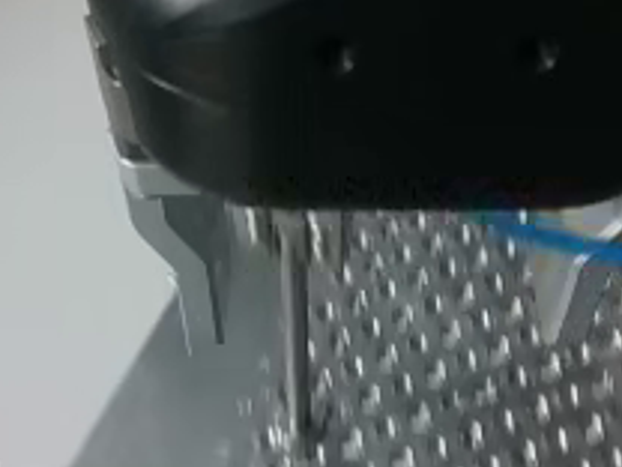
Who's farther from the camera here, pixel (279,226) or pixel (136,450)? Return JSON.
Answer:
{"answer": "pixel (136,450)"}
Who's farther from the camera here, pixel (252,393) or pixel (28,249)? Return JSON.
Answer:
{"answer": "pixel (28,249)"}
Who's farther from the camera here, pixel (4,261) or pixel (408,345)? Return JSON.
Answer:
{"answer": "pixel (4,261)"}
